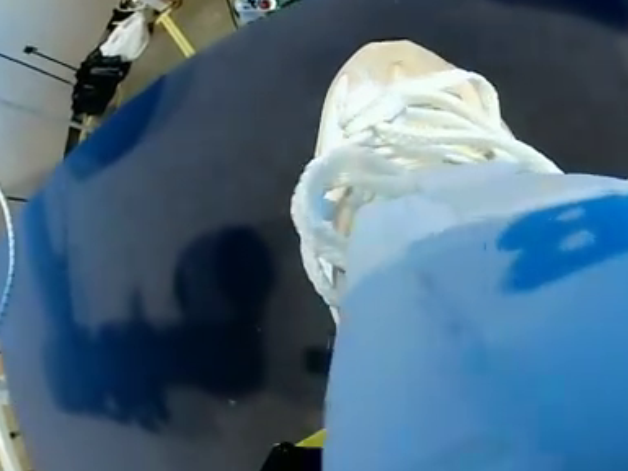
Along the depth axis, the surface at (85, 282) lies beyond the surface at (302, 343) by 4.4 inches.
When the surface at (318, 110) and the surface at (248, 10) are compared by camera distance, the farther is the surface at (248, 10).
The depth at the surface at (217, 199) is 9.6 inches.
